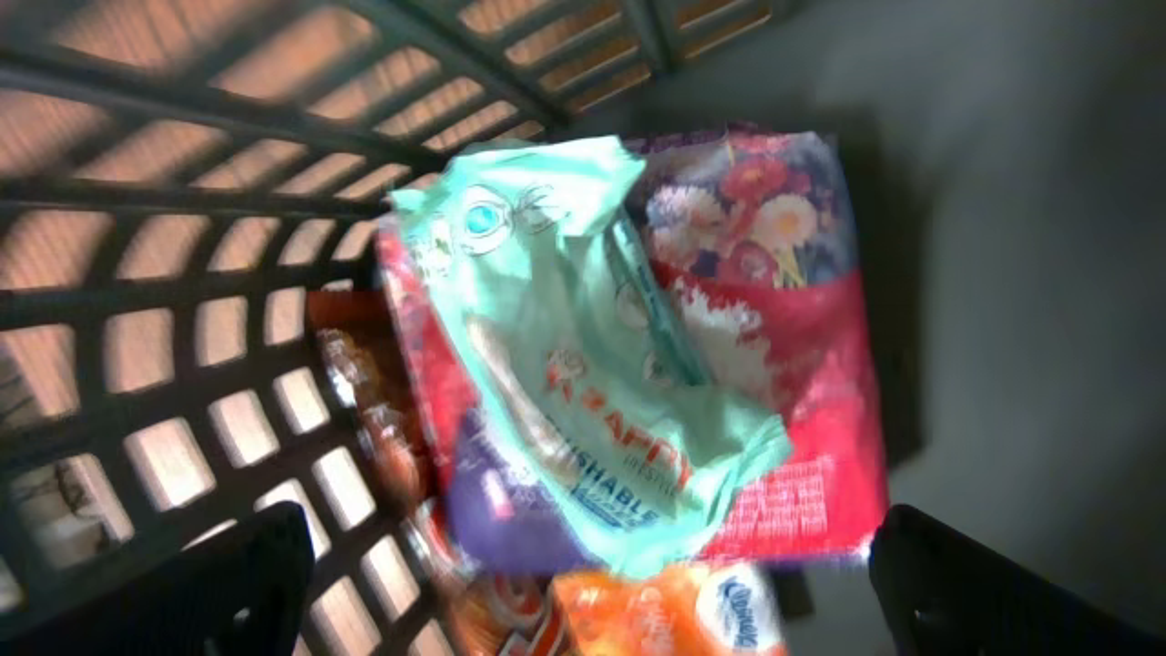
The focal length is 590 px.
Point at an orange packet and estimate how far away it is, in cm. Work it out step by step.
Position in the image: (695, 611)
Endpoints: (563, 609), (775, 609)
Apparent size = 775 - 563 = 212 px
True size ≈ 7.4 cm
Depth = focal length * true size / apparent size = 590 * 7.4 / 212 = 20.6 cm
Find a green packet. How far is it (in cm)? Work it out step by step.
Position in the image: (642, 443)
Endpoints: (485, 150), (699, 550)
Apparent size = sqrt((699 - 485)^2 + (550 - 150)^2) = 454 px
True size ≈ 9.9 cm
Depth = focal length * true size / apparent size = 590 * 9.9 / 454 = 12.9 cm
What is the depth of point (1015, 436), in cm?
19.7
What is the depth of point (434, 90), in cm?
13.0
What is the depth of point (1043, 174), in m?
0.181
